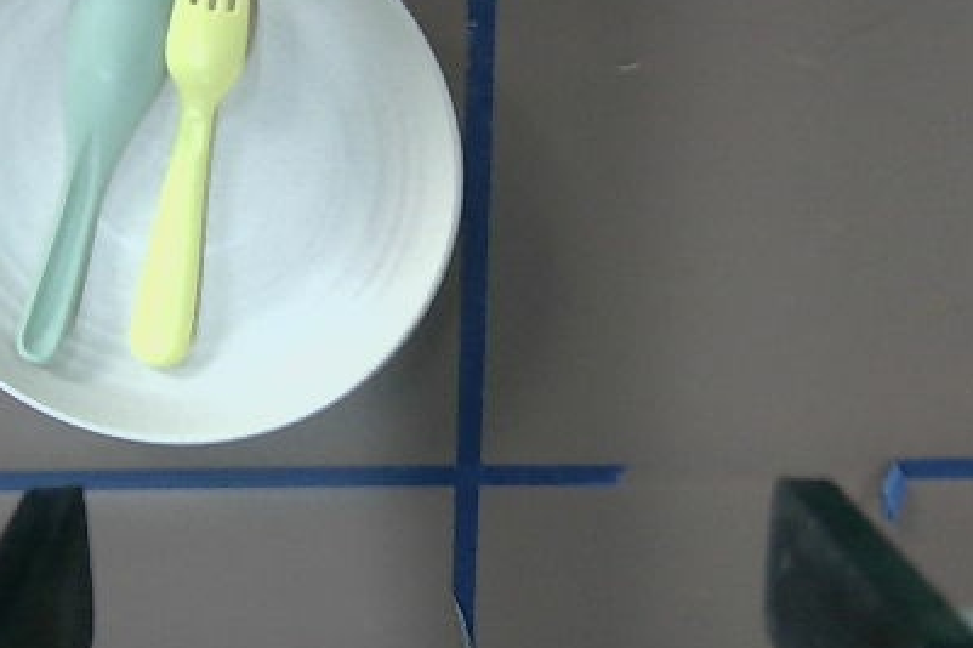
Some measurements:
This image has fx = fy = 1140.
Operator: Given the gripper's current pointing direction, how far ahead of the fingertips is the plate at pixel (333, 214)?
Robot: Something like 9.8 inches.
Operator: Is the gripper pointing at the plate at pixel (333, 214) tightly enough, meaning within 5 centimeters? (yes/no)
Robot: yes
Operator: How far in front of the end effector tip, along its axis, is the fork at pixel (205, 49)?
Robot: It's 8.7 inches.
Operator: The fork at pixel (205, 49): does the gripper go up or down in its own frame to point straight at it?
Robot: Shift up.
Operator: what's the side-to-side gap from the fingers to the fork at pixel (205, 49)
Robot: It's 2.4 inches left.
